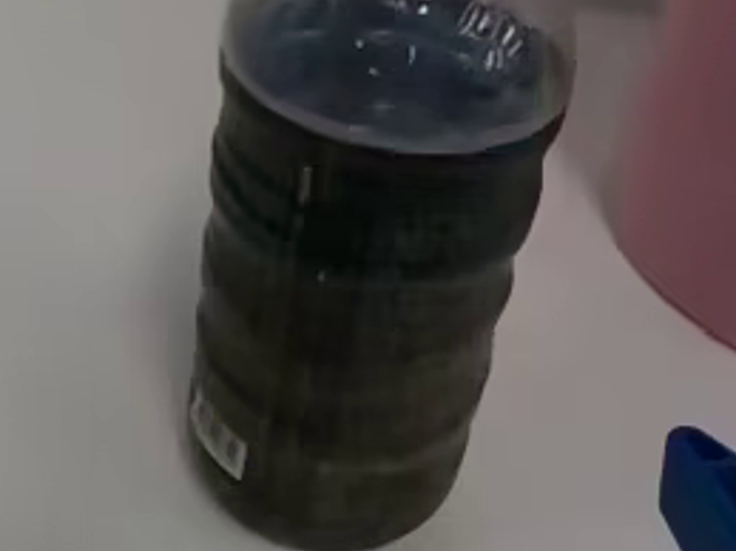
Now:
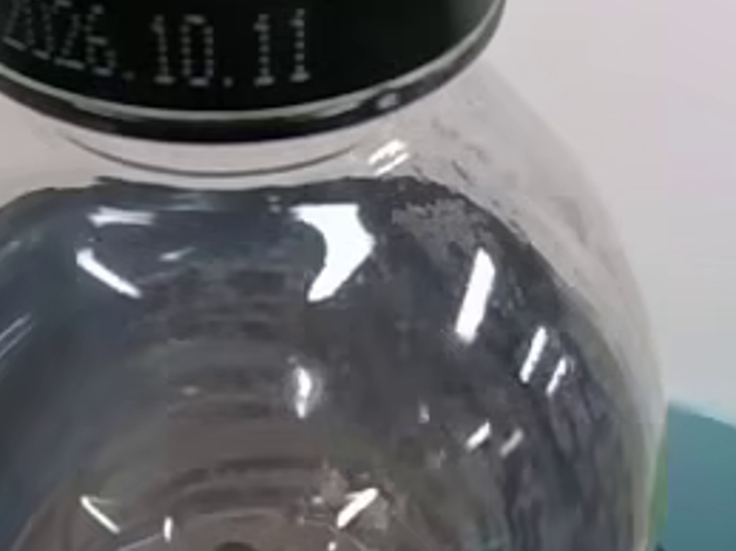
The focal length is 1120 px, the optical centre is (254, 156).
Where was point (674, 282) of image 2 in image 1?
out of view
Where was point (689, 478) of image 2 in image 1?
out of view
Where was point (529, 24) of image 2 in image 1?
out of view
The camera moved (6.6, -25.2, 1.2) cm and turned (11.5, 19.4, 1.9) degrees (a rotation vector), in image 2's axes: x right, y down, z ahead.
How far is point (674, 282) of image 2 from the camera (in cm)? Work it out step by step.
Same point in image 1: out of view, so can't triangulate
Depth ≈ 49.3 cm
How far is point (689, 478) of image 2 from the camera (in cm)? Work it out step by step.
Same point in image 1: out of view, so can't triangulate
Depth ≈ 51.5 cm
